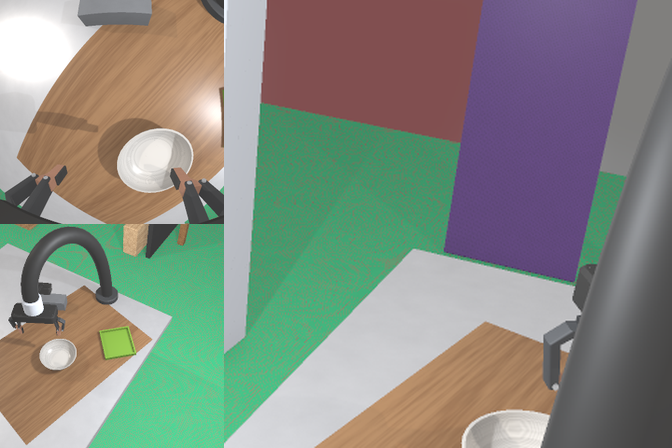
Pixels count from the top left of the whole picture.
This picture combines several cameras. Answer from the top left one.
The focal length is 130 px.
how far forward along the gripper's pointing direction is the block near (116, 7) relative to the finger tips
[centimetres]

Roughly 4.3 cm.

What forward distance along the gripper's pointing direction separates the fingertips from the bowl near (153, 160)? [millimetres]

93 mm in the pointing direction.

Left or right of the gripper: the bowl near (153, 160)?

My answer: right.

